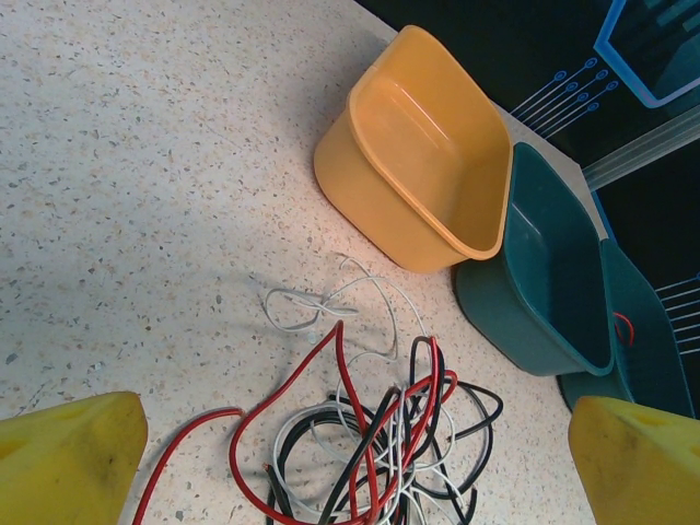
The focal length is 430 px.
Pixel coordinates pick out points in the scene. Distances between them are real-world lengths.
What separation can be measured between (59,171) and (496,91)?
0.619m

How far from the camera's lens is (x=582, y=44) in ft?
1.950

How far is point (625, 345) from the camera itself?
0.561 meters

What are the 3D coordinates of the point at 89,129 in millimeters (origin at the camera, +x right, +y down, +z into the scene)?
(-143, -72, 231)

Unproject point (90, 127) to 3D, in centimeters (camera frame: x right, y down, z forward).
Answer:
(-14.3, -7.4, 23.2)

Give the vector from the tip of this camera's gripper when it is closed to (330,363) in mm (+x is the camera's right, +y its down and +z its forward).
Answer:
(-13, 30, 176)

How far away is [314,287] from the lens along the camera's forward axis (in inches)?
11.25

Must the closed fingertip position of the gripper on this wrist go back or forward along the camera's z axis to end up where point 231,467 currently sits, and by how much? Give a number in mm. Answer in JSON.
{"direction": "forward", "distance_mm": 110}

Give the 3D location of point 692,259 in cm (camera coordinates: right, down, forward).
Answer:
(57.4, -0.4, 70.5)

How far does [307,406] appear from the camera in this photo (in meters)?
0.247

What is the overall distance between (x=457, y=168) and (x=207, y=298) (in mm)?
334

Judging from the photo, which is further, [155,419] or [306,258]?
[306,258]

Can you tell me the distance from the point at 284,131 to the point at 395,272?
0.462 ft

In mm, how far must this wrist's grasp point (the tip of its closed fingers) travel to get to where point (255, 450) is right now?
148

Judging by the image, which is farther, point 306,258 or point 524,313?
point 524,313

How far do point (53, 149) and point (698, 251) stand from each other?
879 millimetres

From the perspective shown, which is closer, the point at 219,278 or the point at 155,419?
the point at 155,419

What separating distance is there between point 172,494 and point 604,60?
29.37 inches

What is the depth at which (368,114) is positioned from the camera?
1.341 ft

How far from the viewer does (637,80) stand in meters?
0.661

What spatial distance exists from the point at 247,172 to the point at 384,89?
0.726ft

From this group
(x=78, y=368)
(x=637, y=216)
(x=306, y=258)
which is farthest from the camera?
(x=637, y=216)

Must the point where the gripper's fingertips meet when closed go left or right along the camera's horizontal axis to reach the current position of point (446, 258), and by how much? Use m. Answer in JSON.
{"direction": "right", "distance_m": 0.070}

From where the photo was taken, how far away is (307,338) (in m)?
0.266

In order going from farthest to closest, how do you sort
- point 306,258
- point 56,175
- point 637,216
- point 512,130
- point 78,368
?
point 637,216 → point 512,130 → point 306,258 → point 56,175 → point 78,368

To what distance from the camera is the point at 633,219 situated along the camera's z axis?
0.790 m

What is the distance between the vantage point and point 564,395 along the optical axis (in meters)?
0.426
